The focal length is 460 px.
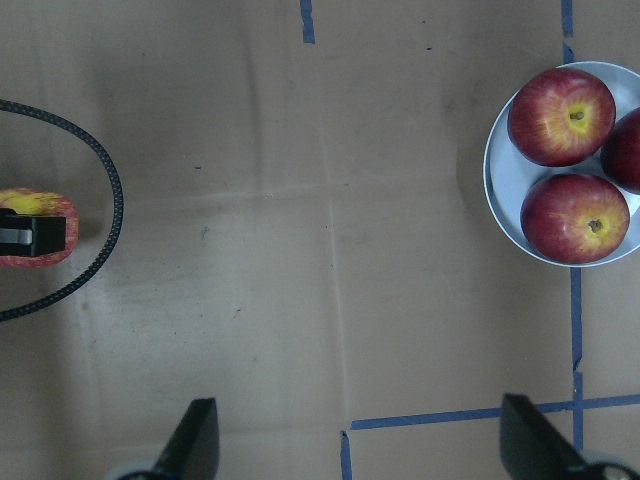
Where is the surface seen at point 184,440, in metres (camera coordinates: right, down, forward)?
(-0.036, 0.052, 0.118)

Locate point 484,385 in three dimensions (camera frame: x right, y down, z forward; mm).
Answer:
(158, 148, 460)

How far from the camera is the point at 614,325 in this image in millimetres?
453

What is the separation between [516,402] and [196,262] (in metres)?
0.358

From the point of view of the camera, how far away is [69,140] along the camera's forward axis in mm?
431

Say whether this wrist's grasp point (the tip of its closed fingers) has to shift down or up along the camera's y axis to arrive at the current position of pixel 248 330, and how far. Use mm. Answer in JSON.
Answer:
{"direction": "down", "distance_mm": 32}

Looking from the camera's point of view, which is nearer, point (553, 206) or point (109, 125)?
point (553, 206)

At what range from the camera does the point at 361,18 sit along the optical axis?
419mm

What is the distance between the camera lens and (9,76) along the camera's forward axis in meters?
0.424

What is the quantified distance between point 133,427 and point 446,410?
12.43 inches

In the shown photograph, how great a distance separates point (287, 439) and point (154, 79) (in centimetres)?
37.2

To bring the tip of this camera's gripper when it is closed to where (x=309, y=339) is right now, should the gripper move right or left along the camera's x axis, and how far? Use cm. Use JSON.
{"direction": "left", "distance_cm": 2.7}

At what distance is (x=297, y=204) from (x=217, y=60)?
15.0 centimetres

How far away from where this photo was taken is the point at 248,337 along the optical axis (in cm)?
45.4

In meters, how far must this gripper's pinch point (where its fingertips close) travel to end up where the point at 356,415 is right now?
0.327

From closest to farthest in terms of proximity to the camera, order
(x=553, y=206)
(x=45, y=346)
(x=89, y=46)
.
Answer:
1. (x=553, y=206)
2. (x=89, y=46)
3. (x=45, y=346)

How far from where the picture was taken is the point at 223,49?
1.383 ft

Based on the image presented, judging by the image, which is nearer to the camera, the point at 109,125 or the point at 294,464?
the point at 109,125

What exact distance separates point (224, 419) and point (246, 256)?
0.168m

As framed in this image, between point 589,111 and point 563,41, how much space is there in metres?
0.102

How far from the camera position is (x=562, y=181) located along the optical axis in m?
0.388

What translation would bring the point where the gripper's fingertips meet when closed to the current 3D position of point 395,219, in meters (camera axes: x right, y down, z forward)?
(0.055, -0.077, 0.281)

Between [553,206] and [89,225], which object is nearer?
[553,206]

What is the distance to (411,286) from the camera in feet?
1.471

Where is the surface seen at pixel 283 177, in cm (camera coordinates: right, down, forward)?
(-4.0, -5.6, 43.6)

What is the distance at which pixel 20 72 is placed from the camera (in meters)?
0.423

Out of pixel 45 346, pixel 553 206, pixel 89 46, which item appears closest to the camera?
pixel 553 206
